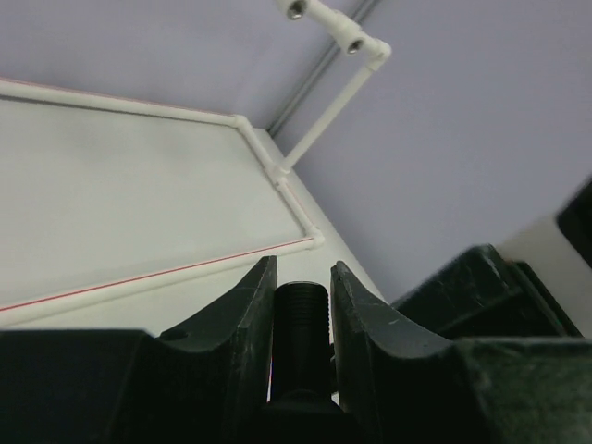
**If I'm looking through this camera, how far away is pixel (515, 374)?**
Estimated at 0.032 m.

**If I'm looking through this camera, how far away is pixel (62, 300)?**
Estimated at 0.418 m.

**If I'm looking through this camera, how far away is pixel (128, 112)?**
Estimated at 0.724 m.

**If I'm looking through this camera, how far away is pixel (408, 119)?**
Estimated at 0.842 m.

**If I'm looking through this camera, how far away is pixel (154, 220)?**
Estimated at 0.600 m.

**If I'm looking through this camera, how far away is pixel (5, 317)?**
Estimated at 0.377 m.

